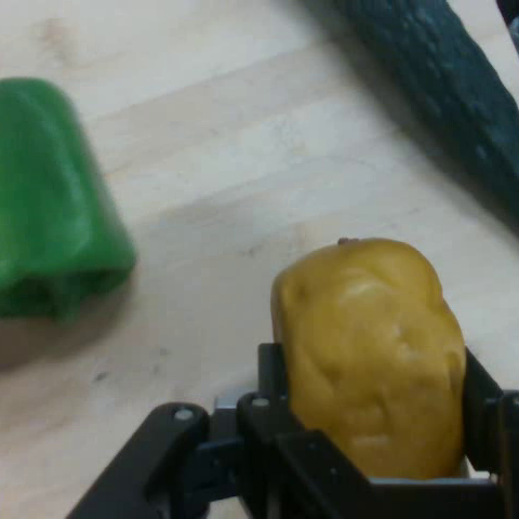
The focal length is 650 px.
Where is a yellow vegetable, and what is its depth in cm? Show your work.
Position in the image: (367, 329)
Endpoints: (287, 370), (464, 351)
Span in pixels = √((464 - 287)² + (370 - 351)²) = 178 px
Actual span ≈ 4.2 cm
Depth = focal length × actual span / span in pixels = 650 × 4.2 / 178 = 15.3 cm
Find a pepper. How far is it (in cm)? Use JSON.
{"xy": [26, 233], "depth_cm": 21.2}
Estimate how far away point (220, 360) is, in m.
0.279
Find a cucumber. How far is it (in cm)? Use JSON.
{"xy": [446, 75], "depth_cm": 27.2}
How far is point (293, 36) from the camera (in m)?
0.293
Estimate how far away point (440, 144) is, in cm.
29.5
